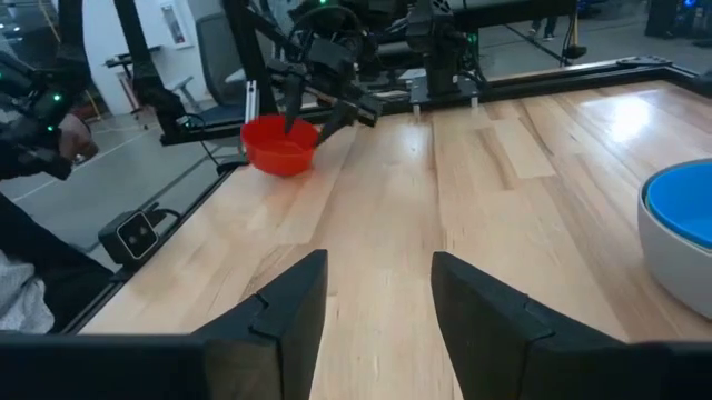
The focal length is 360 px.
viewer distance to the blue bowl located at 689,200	274 mm
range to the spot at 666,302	248 mm
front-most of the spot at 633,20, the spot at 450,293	the spot at 450,293
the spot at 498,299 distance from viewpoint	74 mm
